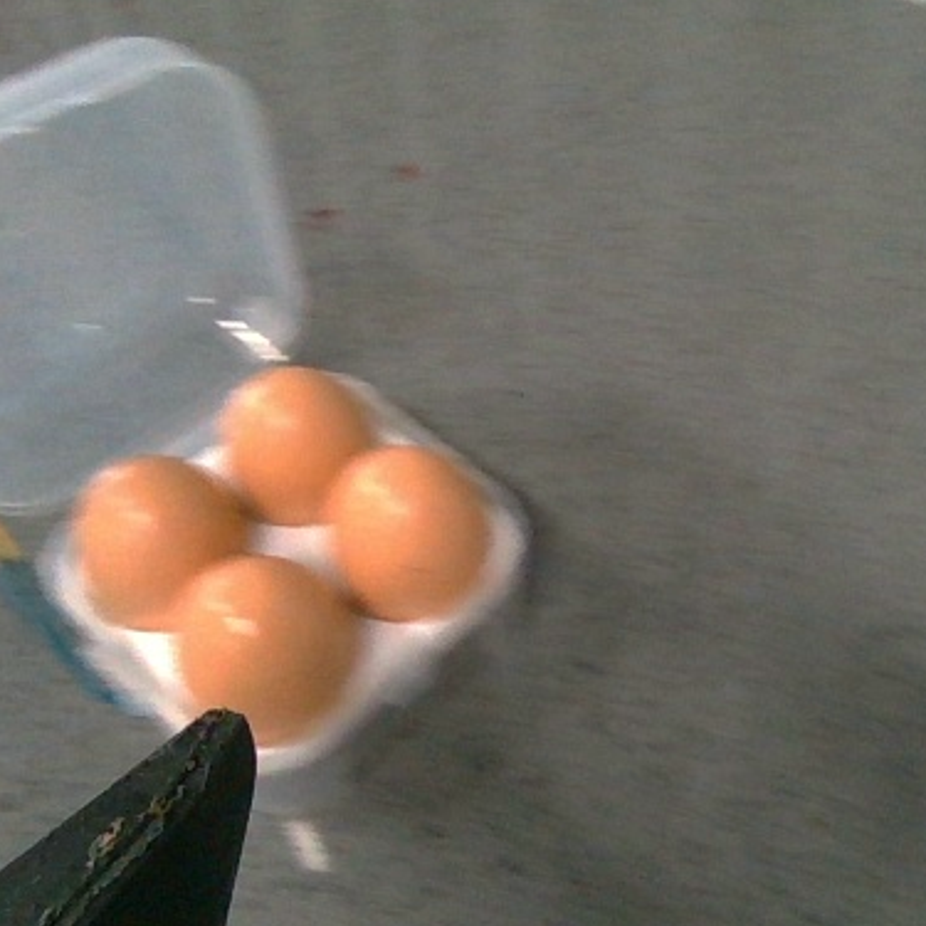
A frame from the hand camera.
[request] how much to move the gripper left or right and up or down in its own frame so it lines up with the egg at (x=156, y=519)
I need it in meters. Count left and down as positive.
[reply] (+0.104, +0.050)
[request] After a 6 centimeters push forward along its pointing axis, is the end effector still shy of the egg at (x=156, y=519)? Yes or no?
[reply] Yes
